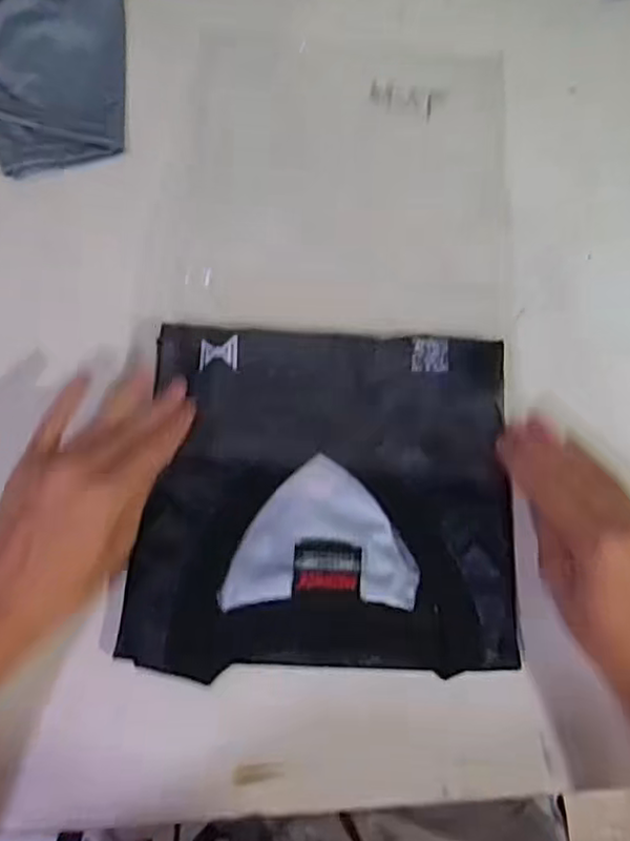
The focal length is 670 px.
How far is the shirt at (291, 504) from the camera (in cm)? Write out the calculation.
Edge pixels: (124, 579), (515, 579)
Real size ≈ 24.4 cm
Size in the image = 515 - 124 = 391 px
Distance = focal length × real size / size in the image = 670 × 24.4 / 391 = 41.8 cm
